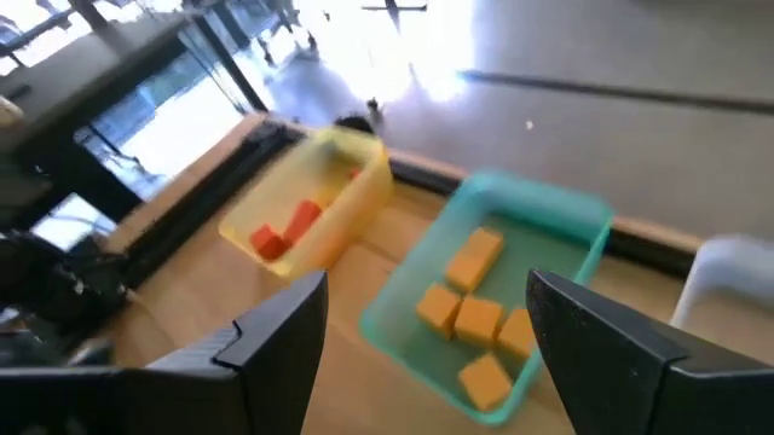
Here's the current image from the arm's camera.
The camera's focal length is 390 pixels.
Input: In the direction the gripper is pointing, how far off is the teal bin seen at [552, 221]? Use centimeters. Digits only.
Output: 23.6
Input: right of the claw: the teal bin seen at [552, 221]? Write 1 for yes and 0 for no.
Output: 1
Input: Say the depth of the brightly pale block seen at [474, 259]. Use centimeters. Digits only.
Output: 36.8
Input: tcp to the orange block seen at [307, 210] along the approach axis, how far
Use centimeters. Digits only.
Output: 35.4
Input: Please find the distance between the yellow bin seen at [310, 175] and the gripper's fingertips. Use centimeters. Digits only.
Output: 44.1
Input: Which side of the fingers is the orange block seen at [307, 210] on, and how far over? Use centimeters.
Output: 11.8 left
